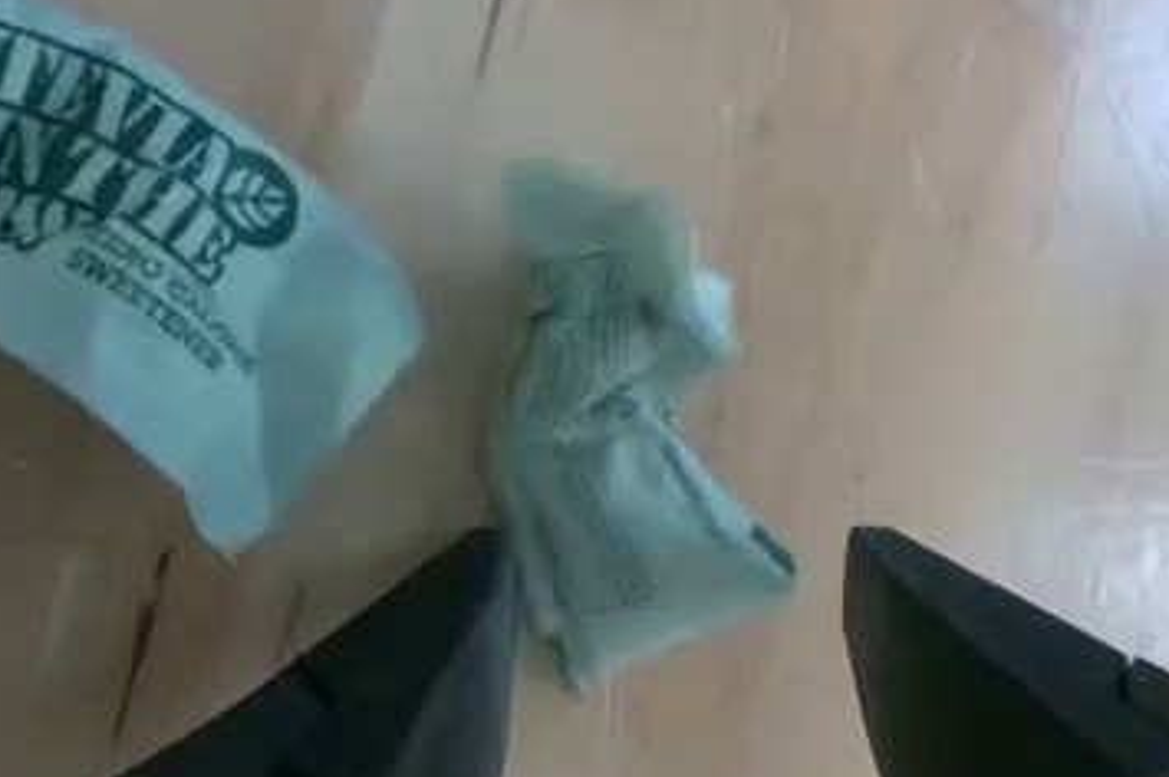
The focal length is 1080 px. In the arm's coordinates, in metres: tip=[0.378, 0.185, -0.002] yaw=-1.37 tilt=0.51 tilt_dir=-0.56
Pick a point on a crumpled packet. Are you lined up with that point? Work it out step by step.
Crumpled packet: at (614, 475)
Where the gripper would land: (702, 584)
Error right in the picture ≈ -0.010 m
Error up in the picture ≈ 0.011 m
Picture right, in the arm's axes = (cos(yaw), sin(yaw)) = (cos(-1.37), sin(-1.37)) = (0.199, -0.980)
Picture up, in the arm's axes = (-sin(yaw), cos(yaw)) = (0.980, 0.199)
Move = error right × picture right + error up × picture up = -0.010 × (0.199, -0.980) + 0.011 × (0.980, 0.199) = (0.009, 0.012) m
Goal = tip + move = (0.378, 0.185) + (0.009, 0.012) = (0.387, 0.197) m
Distance to move = √(0.009² + 0.012²) = 0.015 m
Lined up (within 0.02 m)? 0.015 < 0.02, so yes
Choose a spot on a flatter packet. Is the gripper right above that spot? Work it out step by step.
Flatter packet: at (100, 179)
Where the gripper would land: (702, 584)
Error right in the picture ≈ -0.056 m
Error up in the picture ≈ 0.036 m
Picture right, in the arm's axes = (cos(yaw), sin(yaw)) = (cos(-1.37), sin(-1.37)) = (0.199, -0.980)
Picture up, in the arm's axes = (-sin(yaw), cos(yaw)) = (0.980, 0.199)
Move = error right × picture right + error up × picture up = -0.056 × (0.199, -0.980) + 0.036 × (0.980, 0.199) = (0.024, 0.062) m
Goal = tip + move = (0.378, 0.185) + (0.024, 0.062) = (0.402, 0.247) m
Distance to move = √(0.024² + 0.062²) = 0.066 m
Lined up (within 0.02 m)? 0.066 ≥ 0.02, so no
